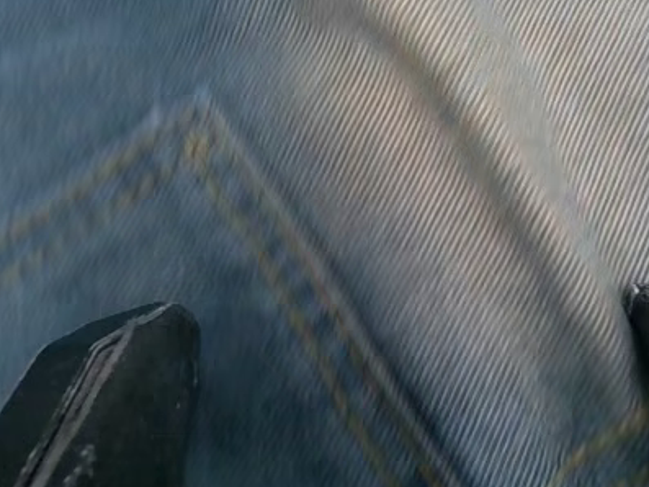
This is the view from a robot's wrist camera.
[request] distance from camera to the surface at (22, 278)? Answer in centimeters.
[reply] From the viewpoint of this photo, the surface at (22, 278) is 10.2 centimeters away.
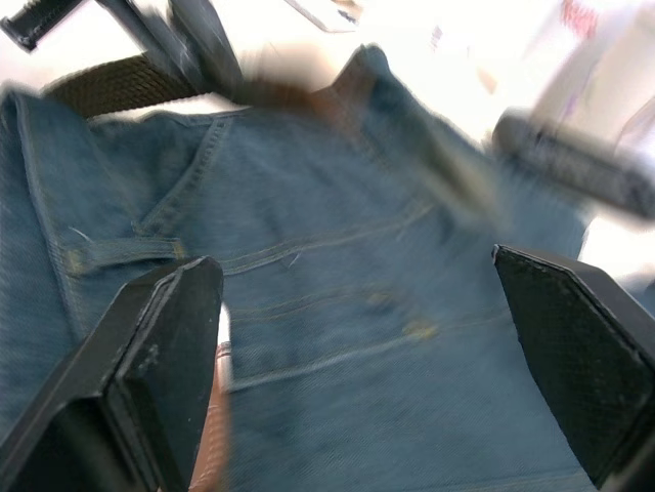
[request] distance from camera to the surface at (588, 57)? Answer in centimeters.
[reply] From the viewpoint of this photo, the surface at (588, 57) is 51.2 centimeters away.
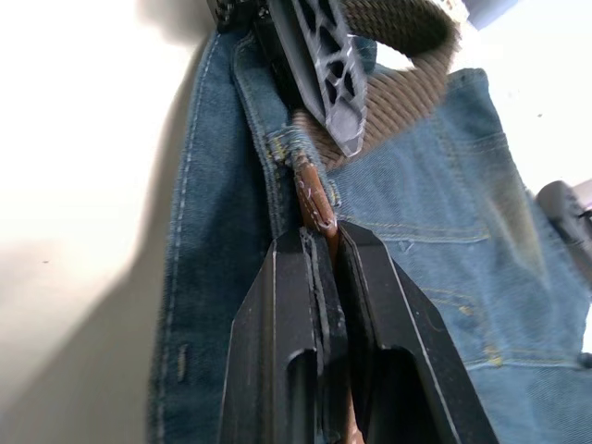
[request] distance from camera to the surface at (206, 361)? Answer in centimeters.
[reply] From the viewpoint of this photo, the surface at (206, 361) is 8.7 centimeters away.
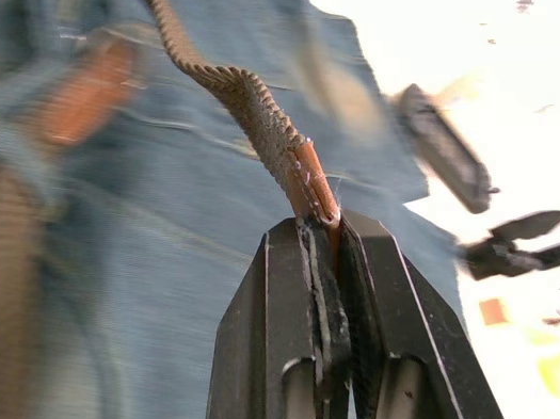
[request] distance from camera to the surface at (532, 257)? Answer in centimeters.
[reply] From the viewpoint of this photo, the surface at (532, 257) is 46.4 centimeters away.
